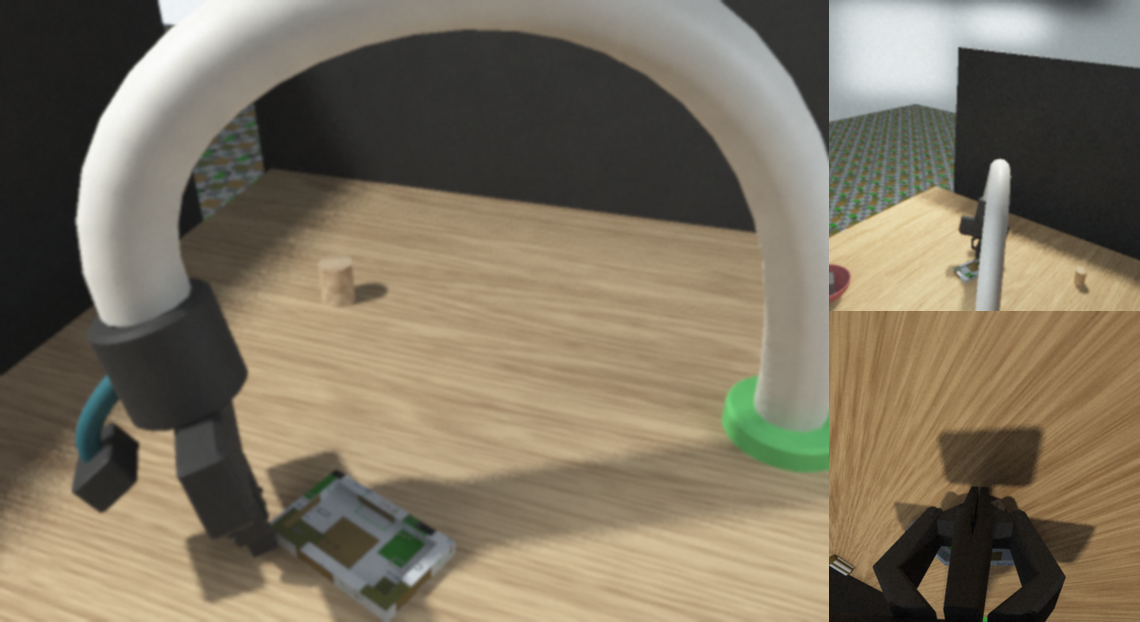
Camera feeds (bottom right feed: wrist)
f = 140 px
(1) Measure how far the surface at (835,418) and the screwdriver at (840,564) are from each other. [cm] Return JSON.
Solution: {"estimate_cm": 39.6}
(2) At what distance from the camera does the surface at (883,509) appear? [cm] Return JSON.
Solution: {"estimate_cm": 15.1}
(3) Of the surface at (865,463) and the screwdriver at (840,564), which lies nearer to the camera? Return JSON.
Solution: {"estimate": "surface at (865,463)"}
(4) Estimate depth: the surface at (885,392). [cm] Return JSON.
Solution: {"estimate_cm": 7.8}
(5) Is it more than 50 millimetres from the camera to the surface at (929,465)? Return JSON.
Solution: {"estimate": true}
